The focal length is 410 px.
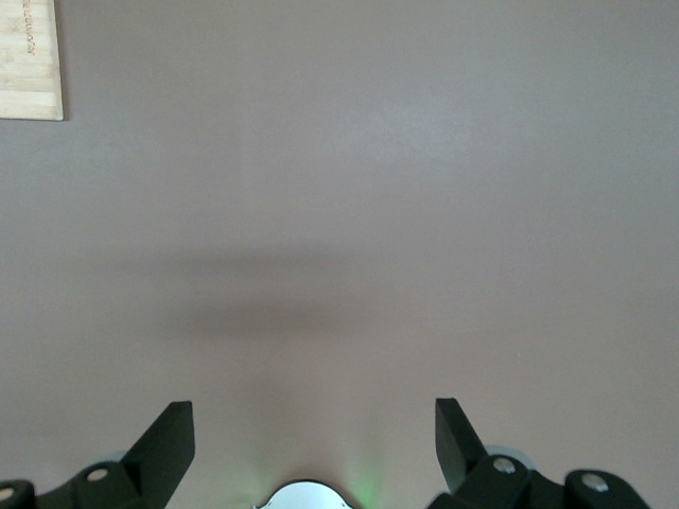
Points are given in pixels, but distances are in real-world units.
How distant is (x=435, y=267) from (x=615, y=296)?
28.5cm

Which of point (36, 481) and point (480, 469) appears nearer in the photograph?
point (480, 469)

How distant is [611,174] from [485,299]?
0.260m

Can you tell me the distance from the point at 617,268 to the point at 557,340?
0.469 feet

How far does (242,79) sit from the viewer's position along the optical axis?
58.9cm

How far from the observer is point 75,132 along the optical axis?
23.89 inches

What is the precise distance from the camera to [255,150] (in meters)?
0.606

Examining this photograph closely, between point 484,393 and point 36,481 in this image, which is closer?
point 484,393

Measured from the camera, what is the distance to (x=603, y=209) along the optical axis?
0.609 meters

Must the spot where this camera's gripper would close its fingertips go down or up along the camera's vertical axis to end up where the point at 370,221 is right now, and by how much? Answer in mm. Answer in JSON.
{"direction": "up", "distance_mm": 113}

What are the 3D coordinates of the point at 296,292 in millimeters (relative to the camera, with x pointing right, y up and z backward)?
(-71, -56, -644)

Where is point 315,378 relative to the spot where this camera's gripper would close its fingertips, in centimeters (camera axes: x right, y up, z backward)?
(-3.2, -13.9, -50.5)

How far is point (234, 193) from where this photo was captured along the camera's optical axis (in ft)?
2.029

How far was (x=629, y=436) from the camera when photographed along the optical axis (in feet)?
2.209

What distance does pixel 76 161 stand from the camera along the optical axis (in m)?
0.615

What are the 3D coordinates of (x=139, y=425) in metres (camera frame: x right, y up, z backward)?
(-0.344, -0.288, -0.692)

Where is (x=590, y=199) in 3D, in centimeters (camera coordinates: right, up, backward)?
(37.0, 8.4, -60.7)

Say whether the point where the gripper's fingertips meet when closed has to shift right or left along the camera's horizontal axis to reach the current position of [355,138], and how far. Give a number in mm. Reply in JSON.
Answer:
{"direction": "right", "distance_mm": 31}

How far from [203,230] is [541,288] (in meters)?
0.530

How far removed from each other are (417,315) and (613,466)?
42.9 centimetres

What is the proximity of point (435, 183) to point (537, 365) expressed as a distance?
33.6 centimetres

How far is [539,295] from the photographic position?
63.5cm

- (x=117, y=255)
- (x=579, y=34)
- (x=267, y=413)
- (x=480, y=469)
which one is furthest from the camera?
(x=267, y=413)

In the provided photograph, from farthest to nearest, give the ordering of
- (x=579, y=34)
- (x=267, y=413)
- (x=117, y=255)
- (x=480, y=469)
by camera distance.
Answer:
(x=267, y=413) → (x=117, y=255) → (x=579, y=34) → (x=480, y=469)

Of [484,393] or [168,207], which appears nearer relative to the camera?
[168,207]

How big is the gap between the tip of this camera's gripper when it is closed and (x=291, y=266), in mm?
480

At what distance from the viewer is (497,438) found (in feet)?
2.232
